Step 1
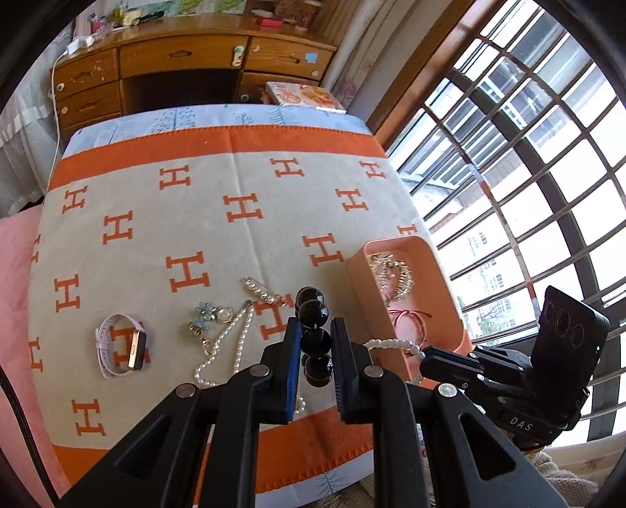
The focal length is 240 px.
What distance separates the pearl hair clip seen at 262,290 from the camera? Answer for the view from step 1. 0.265m
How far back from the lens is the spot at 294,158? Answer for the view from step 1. 0.369m
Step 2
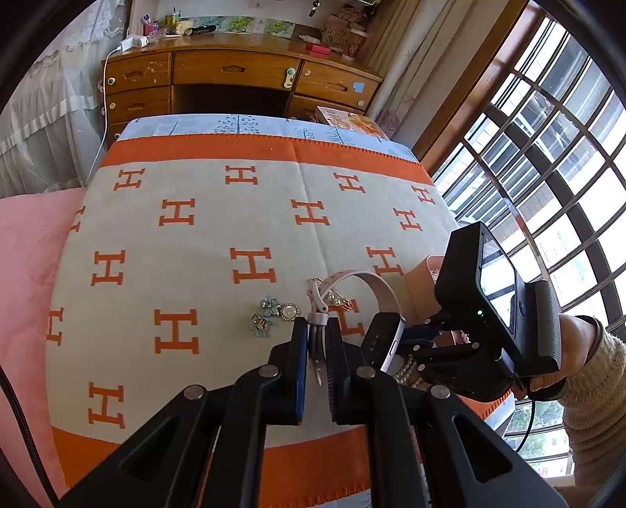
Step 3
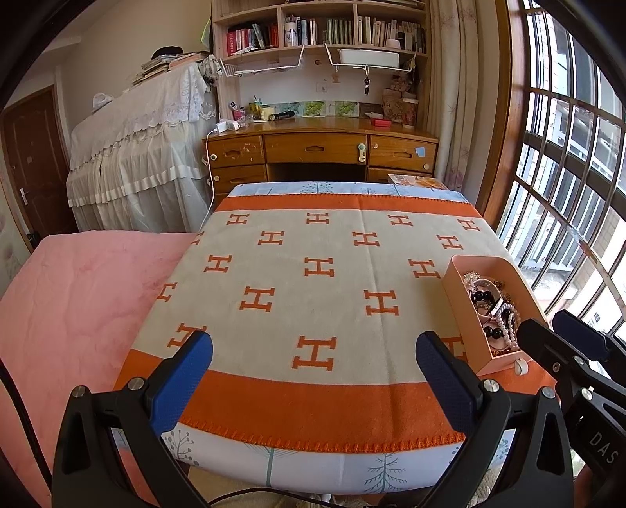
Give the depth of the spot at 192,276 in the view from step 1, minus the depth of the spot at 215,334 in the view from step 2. 0.036m
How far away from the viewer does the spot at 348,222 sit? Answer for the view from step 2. 0.329m
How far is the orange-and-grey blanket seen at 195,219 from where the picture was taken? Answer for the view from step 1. 0.272m
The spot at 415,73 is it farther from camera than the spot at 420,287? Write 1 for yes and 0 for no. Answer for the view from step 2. 1
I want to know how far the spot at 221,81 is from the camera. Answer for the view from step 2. 0.671m
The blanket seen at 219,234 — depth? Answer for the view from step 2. 0.260m
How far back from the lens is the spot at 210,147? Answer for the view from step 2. 0.329m
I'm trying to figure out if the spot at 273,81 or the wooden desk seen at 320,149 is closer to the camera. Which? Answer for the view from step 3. the wooden desk seen at 320,149
